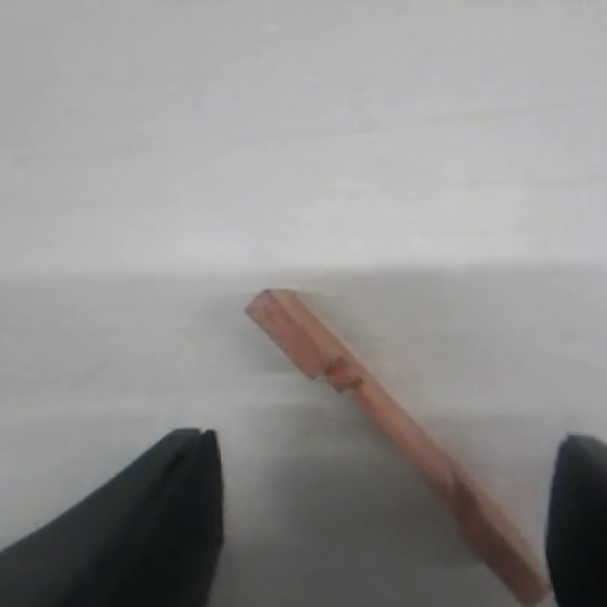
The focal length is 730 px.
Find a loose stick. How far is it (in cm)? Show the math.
Position in the image: (404, 449)
Opposite edges: (262, 293), (548, 593)
Span in pixels = sqrt((548 - 262)**2 + (593 - 293)**2) = 414 px
Actual span ~ 7.5 cm
Distance = focal length * actual span / span in pixels = 730 * 7.5 / 414 = 13.2 cm
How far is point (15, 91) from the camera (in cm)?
15.2
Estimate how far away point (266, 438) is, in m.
0.15
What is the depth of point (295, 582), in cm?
15.2
